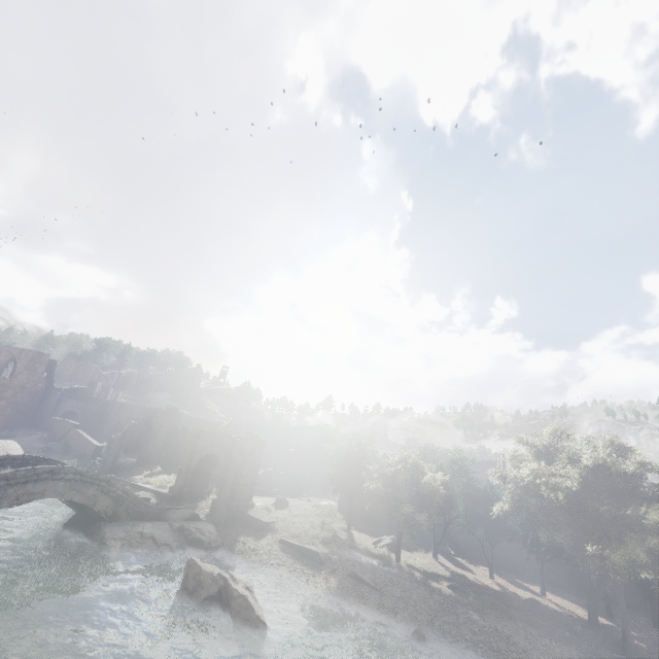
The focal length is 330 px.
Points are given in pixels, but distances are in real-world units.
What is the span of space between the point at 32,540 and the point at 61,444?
24.3 meters

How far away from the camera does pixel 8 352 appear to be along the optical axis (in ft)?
150

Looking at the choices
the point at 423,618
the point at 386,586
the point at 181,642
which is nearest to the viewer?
the point at 181,642

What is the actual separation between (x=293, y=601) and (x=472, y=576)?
1677cm

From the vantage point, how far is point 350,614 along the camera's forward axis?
18.7 meters

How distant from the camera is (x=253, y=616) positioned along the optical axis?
14.9 metres

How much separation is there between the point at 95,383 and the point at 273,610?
52.2 meters

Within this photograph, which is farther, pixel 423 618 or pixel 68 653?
pixel 423 618

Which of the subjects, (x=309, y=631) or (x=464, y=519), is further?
(x=464, y=519)

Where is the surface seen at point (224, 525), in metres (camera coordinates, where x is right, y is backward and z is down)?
(-8.29, -26.12, 15.55)

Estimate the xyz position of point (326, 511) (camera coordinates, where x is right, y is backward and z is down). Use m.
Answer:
(-0.29, -37.22, 20.53)

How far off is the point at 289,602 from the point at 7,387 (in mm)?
48527

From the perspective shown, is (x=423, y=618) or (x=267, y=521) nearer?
(x=423, y=618)

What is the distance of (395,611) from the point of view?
19.4 meters

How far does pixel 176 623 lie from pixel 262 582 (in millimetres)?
6587

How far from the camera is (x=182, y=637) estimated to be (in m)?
14.8

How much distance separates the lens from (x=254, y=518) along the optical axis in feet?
88.6

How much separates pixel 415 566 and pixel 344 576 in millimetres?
6905

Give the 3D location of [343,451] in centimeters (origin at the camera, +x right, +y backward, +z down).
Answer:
(139, -3294, 1220)

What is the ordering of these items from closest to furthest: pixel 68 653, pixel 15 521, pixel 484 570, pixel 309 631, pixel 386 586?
pixel 68 653 → pixel 309 631 → pixel 386 586 → pixel 15 521 → pixel 484 570

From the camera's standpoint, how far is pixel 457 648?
1722cm

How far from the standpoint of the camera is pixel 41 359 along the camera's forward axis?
46.5 meters

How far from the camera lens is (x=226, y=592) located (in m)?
15.9
